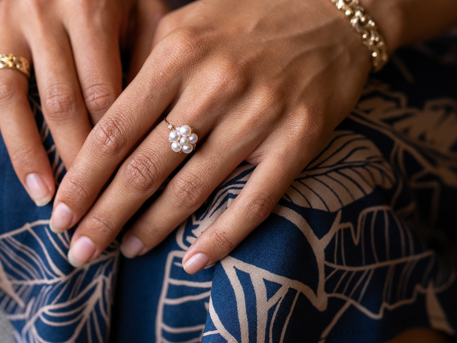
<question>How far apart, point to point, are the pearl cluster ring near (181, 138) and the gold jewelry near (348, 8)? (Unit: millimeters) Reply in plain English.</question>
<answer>112 millimeters</answer>
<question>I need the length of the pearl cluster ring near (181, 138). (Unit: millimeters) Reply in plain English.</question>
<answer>Maybe 18 millimeters.</answer>
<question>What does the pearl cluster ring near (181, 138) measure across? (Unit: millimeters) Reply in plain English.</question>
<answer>12 millimeters or so.</answer>
